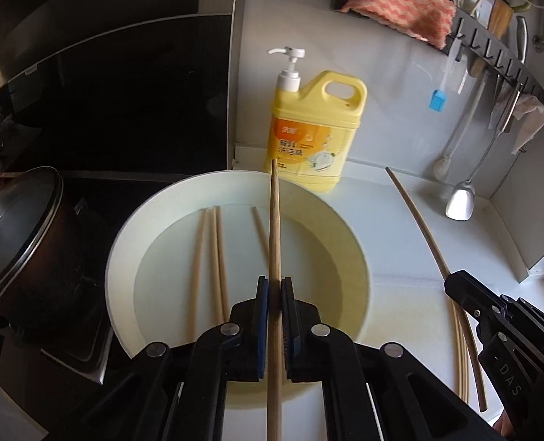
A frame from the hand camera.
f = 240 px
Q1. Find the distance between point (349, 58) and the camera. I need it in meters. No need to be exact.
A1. Around 0.31 meters.

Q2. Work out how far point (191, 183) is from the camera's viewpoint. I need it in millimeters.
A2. Somewhere near 305 millimeters.

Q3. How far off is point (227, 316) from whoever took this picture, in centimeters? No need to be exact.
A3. About 24 centimeters.

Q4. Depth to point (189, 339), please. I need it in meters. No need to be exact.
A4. Close to 0.22 meters.

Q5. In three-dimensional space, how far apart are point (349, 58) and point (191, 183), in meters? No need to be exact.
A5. ~0.33 meters

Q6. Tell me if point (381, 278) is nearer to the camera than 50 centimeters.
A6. Yes

